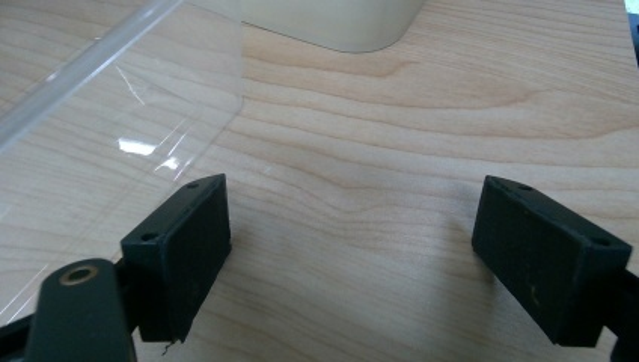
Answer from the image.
Q1. Estimate the camera's range to the cream square tub at pixel (339,23).
[a] 19.6 cm [b] 9.2 cm [c] 13.4 cm
A1. [c] 13.4 cm

Q2. Is the spot at (26,79) more distant from the camera than 30 cm?
[a] No [b] Yes
A2. [a] No

Q3. camera to the spot at (591,62) distance pls
[a] 8.6 cm [b] 13.9 cm
A3. [b] 13.9 cm

